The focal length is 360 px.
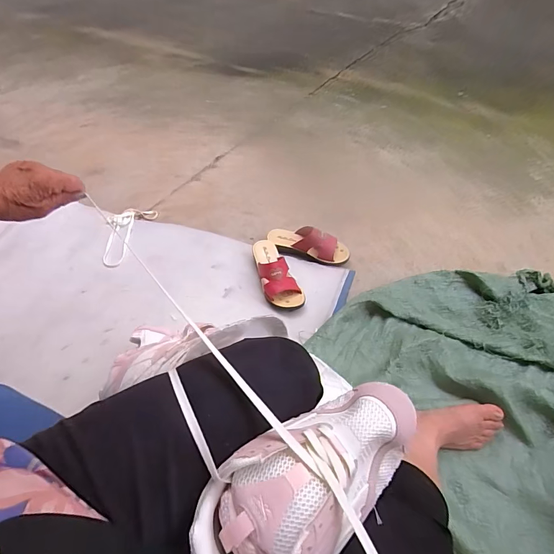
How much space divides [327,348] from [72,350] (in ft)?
1.956

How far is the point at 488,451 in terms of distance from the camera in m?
0.661

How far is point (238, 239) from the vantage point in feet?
3.459

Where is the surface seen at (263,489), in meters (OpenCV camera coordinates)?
(-0.012, 0.175, 0.297)

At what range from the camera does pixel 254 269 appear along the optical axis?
3.142ft

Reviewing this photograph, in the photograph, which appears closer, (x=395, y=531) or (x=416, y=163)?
(x=395, y=531)

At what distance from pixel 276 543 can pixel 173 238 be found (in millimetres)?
895

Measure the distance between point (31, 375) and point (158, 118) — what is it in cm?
116.3

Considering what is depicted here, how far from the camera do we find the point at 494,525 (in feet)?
1.929

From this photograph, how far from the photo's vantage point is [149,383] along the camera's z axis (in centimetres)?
38.5

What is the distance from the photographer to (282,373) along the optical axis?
356mm

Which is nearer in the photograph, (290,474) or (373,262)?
(290,474)

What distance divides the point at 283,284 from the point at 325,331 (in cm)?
15.6

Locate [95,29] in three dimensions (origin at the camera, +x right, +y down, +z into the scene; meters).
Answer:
(-1.125, -1.533, 2.236)

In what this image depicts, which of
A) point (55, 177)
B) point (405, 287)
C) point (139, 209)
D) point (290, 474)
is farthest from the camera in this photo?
point (139, 209)

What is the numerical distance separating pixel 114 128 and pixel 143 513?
1543mm

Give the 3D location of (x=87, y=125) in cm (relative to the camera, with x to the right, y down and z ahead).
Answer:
(-79.9, -63.9, 152.0)

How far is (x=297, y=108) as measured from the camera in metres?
1.609

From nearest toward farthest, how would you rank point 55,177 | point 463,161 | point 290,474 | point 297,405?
1. point 290,474
2. point 297,405
3. point 55,177
4. point 463,161

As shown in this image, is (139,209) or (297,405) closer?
(297,405)

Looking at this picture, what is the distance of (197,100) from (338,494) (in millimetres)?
1704

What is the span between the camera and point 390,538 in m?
0.317

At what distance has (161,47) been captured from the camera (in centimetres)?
208.2
